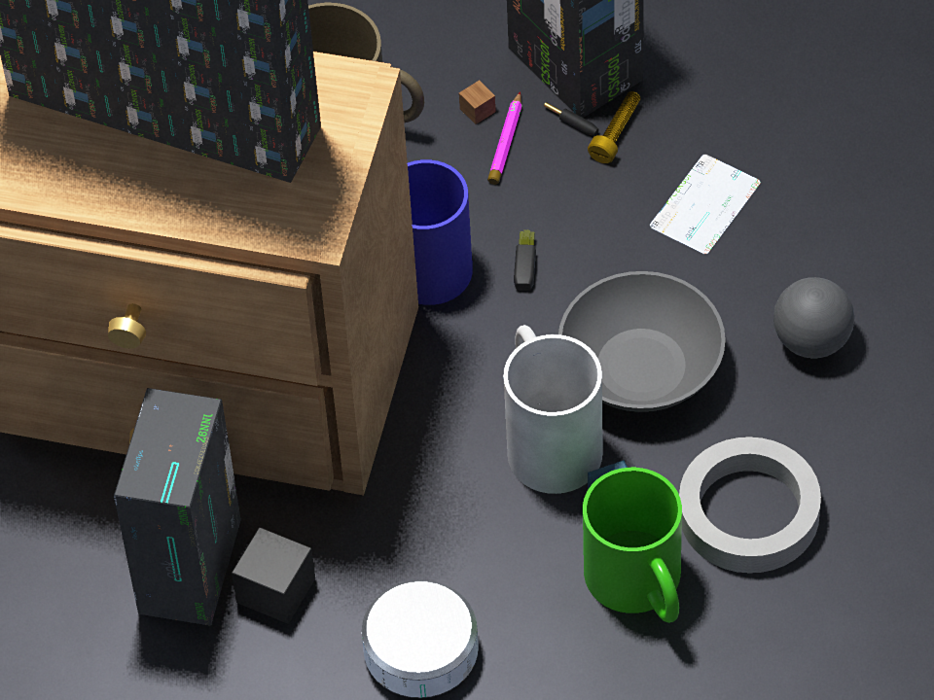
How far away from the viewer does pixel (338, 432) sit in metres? 2.85
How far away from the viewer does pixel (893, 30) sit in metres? 3.15
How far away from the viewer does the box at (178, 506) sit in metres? 2.72
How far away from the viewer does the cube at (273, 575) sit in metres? 2.82
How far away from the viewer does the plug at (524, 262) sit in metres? 3.02
